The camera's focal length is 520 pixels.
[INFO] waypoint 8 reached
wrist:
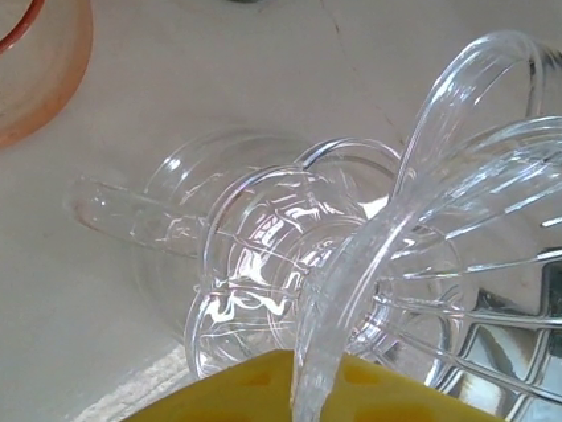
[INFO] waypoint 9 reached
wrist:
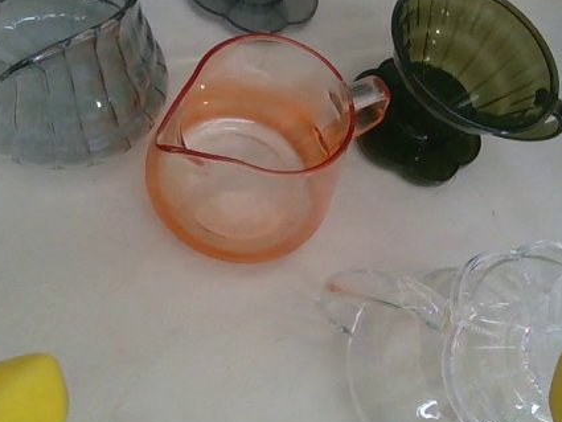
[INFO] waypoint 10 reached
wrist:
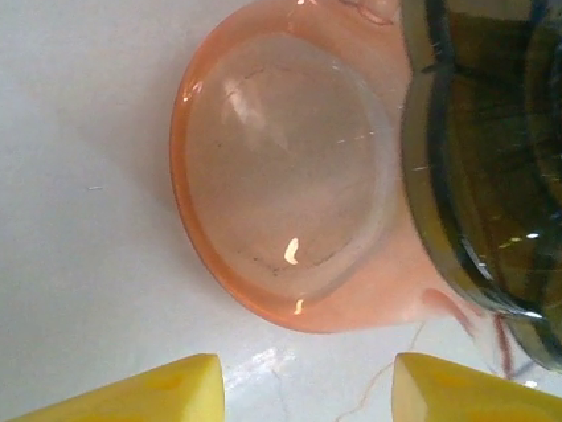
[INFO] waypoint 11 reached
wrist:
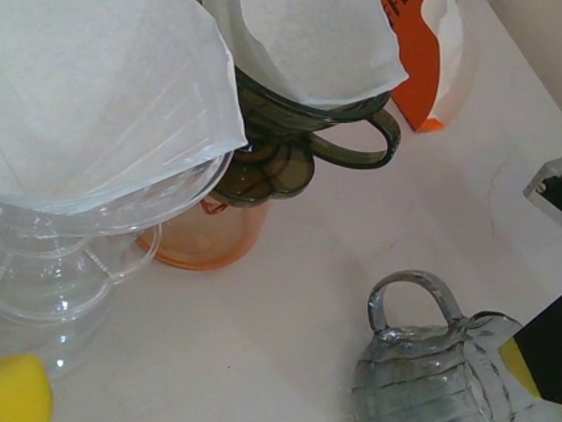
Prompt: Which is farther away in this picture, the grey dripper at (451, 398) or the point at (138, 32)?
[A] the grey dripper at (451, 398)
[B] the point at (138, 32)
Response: A

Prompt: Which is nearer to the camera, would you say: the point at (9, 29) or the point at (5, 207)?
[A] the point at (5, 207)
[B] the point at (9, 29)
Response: A

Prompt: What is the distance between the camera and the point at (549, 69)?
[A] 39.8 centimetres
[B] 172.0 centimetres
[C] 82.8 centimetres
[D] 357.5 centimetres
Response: C

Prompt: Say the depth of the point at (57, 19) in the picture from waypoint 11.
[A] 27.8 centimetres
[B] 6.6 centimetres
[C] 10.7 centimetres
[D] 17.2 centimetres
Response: D

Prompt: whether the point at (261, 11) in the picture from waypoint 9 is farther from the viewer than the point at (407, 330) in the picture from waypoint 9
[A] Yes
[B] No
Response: A

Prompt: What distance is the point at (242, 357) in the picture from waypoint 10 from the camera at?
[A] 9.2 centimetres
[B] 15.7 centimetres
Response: B

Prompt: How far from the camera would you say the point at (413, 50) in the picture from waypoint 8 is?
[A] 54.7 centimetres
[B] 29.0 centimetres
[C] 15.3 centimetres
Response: B

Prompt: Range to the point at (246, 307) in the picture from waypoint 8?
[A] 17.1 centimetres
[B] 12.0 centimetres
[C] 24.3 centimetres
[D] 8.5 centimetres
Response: C

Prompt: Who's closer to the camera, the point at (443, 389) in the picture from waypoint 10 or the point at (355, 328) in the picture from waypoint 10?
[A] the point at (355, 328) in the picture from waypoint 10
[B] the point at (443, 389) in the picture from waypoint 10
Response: B

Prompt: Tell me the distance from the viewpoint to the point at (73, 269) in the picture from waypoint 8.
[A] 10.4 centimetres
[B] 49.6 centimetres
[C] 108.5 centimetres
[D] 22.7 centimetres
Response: D

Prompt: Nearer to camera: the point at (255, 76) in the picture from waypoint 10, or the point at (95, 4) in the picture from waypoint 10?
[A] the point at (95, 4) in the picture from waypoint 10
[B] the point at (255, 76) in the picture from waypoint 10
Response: A

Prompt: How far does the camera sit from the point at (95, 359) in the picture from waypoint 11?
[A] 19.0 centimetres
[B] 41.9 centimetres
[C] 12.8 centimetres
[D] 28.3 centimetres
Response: D

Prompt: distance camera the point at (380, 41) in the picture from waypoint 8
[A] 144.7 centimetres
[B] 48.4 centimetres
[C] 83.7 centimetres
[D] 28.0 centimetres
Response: D

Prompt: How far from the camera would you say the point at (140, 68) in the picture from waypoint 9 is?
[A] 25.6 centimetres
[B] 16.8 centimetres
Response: A

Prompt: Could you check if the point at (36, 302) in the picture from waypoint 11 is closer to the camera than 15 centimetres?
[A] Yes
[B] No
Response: B

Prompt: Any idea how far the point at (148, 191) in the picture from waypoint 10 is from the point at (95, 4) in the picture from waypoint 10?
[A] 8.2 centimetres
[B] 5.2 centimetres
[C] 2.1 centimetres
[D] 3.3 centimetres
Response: B

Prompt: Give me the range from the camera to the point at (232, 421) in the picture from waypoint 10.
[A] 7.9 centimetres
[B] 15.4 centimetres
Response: B

